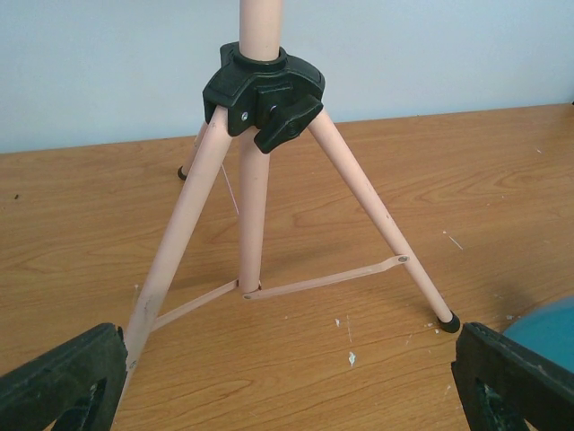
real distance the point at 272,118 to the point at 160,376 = 26.4 centimetres.
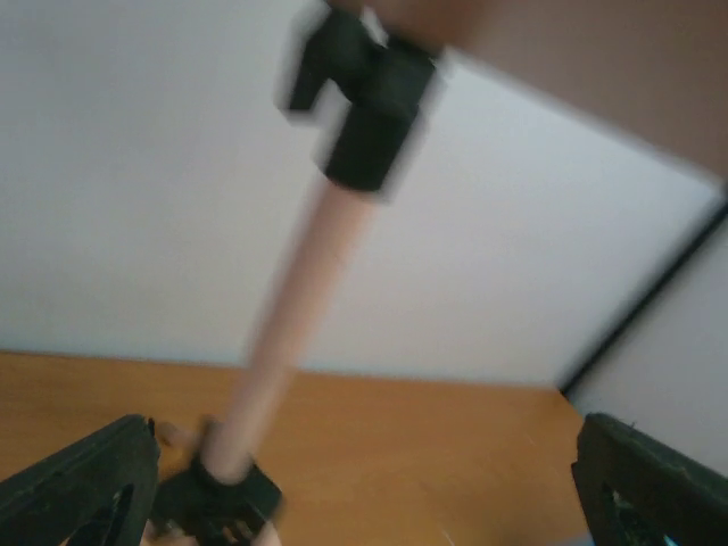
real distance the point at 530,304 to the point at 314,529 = 52.5 centimetres.
